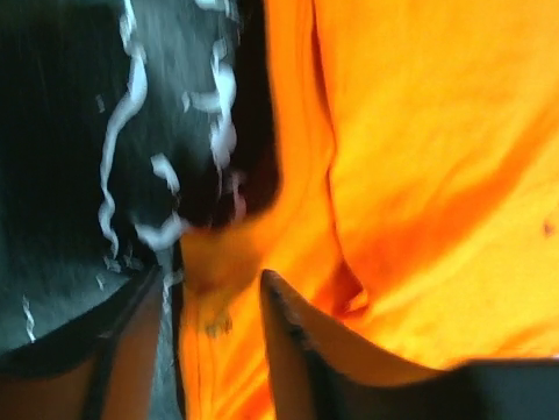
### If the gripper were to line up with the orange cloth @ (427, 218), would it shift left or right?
Right.

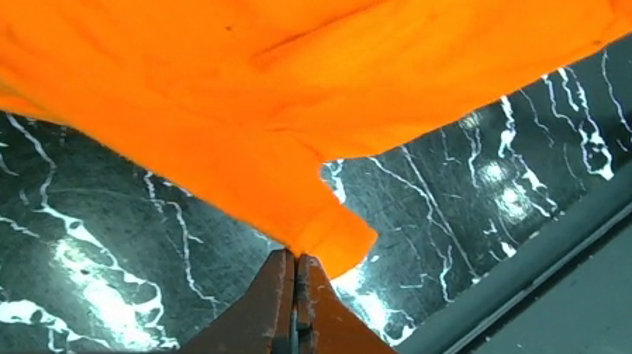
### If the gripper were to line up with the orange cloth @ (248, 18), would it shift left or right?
Left.

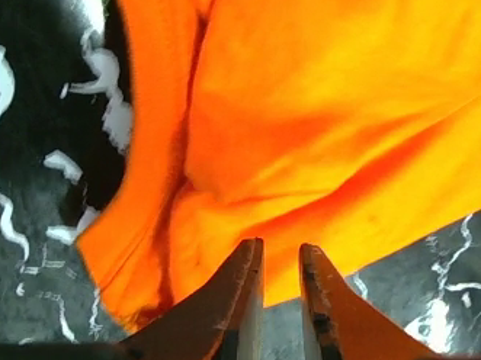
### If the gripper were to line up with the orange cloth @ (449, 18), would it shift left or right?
Right.

